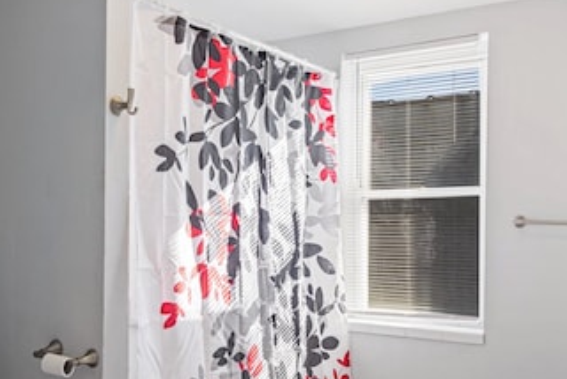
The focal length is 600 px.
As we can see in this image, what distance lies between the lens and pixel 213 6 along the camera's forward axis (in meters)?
3.20

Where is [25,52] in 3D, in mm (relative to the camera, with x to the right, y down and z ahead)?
(-869, -460, 2205)

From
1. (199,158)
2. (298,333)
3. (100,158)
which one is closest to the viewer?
(100,158)

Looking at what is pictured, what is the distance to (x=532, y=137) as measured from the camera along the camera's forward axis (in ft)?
9.30

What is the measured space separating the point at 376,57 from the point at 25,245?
2.07m

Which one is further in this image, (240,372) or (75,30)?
(240,372)

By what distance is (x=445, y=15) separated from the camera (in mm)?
3148

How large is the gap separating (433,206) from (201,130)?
1414mm

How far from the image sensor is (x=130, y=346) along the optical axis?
81.9 inches

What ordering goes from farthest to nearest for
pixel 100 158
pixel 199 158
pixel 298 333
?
pixel 298 333 > pixel 199 158 > pixel 100 158

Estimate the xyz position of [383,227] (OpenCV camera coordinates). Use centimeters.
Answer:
(58, 22, 337)

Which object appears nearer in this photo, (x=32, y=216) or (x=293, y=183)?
(x=32, y=216)

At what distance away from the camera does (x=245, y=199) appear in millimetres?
2642

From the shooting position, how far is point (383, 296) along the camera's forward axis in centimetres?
336

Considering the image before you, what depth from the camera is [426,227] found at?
3.23 m

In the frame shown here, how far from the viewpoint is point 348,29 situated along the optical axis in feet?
11.4

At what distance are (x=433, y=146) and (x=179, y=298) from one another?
1.66 m

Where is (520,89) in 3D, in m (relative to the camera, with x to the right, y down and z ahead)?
(1.17, -0.49, 2.89)

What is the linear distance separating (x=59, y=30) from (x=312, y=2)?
4.50 feet

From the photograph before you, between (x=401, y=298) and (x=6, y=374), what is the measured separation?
77.9 inches

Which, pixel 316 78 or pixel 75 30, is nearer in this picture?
pixel 75 30

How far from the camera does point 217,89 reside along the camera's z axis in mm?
2514

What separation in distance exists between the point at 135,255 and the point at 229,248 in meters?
0.50
